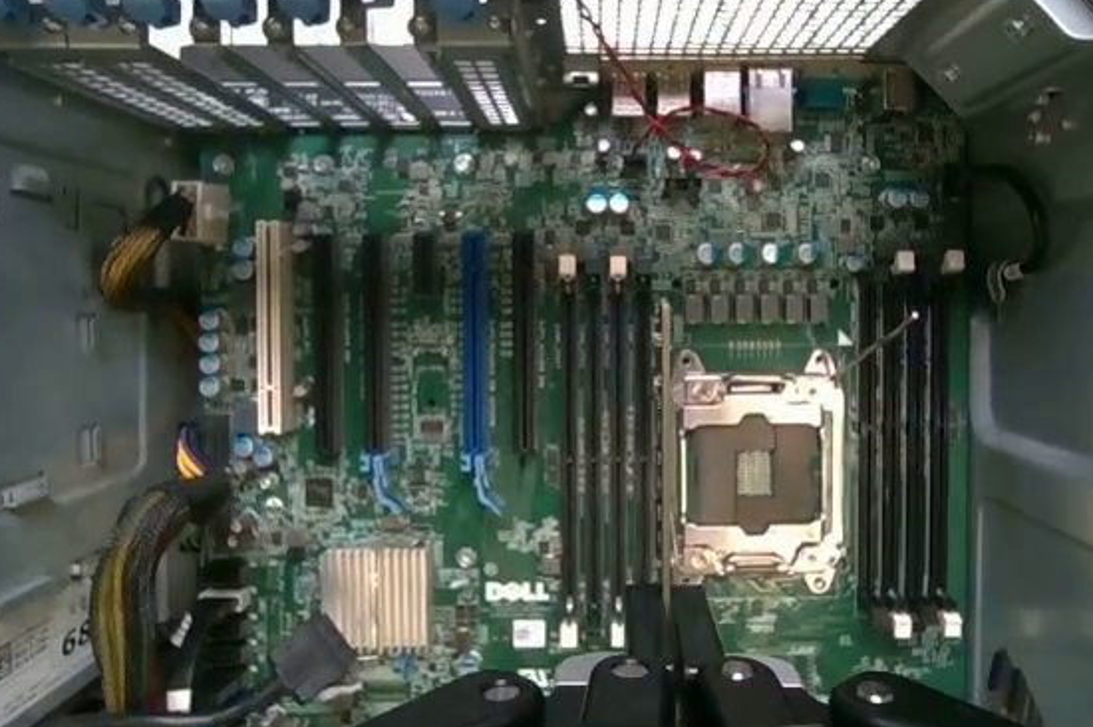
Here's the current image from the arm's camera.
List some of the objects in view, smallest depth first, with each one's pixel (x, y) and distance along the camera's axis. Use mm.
1. black yellow cable bundle: [122, 273]; 260 mm
2. black cable connector: [316, 656]; 274 mm
3. white expansion slot: [275, 253]; 314 mm
4. blue expansion slot: [473, 245]; 322 mm
5. black memory slot: [376, 273]; 322 mm
6. black memory slot: [523, 245]; 324 mm
7. black memory slot: [326, 310]; 325 mm
8. black memory slot: [595, 326]; 328 mm
9. black memory slot: [569, 300]; 328 mm
10. black memory slot: [619, 354]; 329 mm
11. black memory slot: [917, 457]; 329 mm
12. black memory slot: [891, 459]; 329 mm
13. black memory slot: [644, 400]; 330 mm
14. black memory slot: [938, 320]; 330 mm
15. black memory slot: [869, 569]; 330 mm
16. silver CPU socket: [762, 483]; 331 mm

